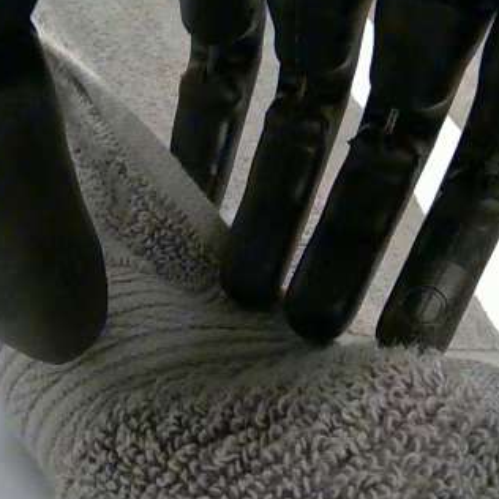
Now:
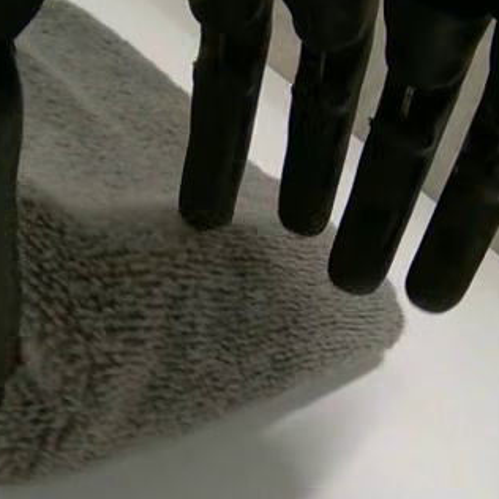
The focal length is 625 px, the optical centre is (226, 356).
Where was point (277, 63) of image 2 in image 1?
hidden
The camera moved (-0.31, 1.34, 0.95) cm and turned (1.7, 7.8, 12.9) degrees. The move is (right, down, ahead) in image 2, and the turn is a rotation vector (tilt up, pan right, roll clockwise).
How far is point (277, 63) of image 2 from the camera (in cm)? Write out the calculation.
In image 1: hidden, so can't triangulate
Estimated depth ≈ 73.1 cm
